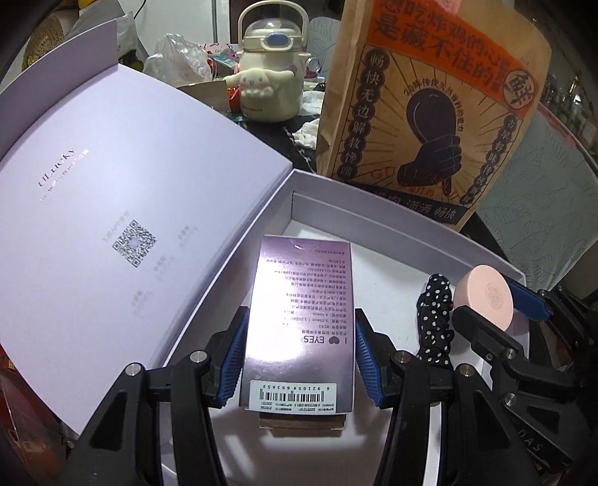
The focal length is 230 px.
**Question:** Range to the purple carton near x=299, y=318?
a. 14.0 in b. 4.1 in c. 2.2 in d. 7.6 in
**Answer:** b.

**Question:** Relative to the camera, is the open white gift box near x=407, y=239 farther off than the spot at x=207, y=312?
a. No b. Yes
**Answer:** b.

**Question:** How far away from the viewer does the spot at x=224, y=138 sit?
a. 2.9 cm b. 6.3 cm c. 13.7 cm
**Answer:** c.

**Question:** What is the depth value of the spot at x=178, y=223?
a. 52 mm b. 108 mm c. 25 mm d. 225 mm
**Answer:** b.

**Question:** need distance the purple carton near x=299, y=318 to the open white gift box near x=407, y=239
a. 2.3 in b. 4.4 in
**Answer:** b.

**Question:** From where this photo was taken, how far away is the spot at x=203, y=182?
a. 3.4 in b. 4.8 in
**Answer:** b.

